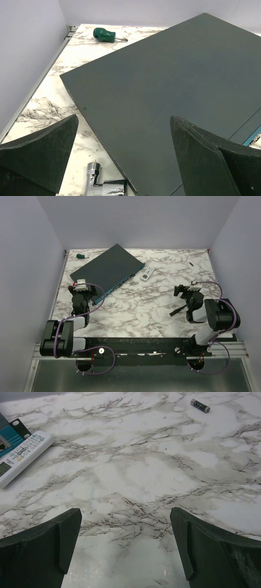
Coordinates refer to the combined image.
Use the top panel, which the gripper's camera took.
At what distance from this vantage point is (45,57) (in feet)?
1.393

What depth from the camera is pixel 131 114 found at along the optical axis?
24.7 centimetres

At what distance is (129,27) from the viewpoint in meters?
0.500

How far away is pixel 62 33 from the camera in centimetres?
50.0

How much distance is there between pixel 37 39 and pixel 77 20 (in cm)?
17.9

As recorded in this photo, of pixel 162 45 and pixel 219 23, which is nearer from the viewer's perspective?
pixel 162 45

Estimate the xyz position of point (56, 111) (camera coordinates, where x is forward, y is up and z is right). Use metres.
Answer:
(0.306, -0.023, -0.144)

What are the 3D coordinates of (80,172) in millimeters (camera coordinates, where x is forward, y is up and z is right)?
(236, -107, -76)

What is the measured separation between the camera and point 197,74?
0.986ft

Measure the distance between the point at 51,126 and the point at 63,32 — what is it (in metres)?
0.485

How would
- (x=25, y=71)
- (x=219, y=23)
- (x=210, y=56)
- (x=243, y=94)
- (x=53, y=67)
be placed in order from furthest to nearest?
1. (x=219, y=23)
2. (x=53, y=67)
3. (x=25, y=71)
4. (x=210, y=56)
5. (x=243, y=94)

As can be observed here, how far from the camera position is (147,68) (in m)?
0.314

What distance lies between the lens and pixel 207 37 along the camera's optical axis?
1.245ft

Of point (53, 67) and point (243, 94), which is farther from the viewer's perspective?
point (53, 67)

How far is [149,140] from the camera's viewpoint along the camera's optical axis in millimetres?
221

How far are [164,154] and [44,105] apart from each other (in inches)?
9.78

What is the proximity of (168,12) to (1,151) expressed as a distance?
20.54 inches

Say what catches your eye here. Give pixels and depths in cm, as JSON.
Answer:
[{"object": "box", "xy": [123, 123], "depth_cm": 23.8}, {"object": "chrome fitting", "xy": [96, 183], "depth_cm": 21.0}]
